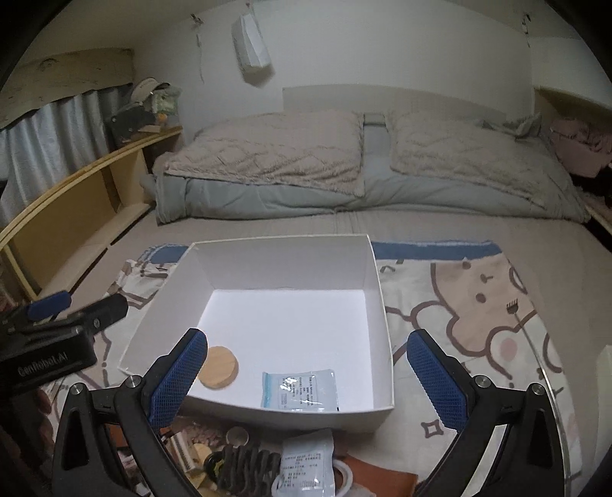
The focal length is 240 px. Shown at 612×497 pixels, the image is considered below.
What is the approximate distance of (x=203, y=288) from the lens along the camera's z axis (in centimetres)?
41.5

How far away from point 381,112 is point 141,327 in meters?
1.09

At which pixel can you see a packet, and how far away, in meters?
[300,390], 0.275 meters

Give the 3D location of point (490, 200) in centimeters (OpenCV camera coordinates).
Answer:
(61.5, -21.1, 60.1)

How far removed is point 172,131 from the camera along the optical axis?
0.89 m

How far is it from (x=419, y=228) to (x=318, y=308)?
1.294 feet

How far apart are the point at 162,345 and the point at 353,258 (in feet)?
1.08

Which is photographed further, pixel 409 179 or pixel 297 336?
pixel 409 179

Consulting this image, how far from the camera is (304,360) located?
320 millimetres

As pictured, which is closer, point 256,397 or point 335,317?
point 256,397

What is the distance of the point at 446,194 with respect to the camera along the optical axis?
642 millimetres

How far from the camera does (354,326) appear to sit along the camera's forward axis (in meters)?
0.36

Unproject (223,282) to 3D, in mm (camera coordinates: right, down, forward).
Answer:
(-166, 38, 441)

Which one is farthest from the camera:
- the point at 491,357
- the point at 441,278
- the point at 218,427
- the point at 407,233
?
the point at 407,233

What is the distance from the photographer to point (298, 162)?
0.69 m

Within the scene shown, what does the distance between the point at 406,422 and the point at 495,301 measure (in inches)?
11.57

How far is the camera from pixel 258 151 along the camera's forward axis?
711 millimetres

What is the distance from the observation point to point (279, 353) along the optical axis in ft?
1.09
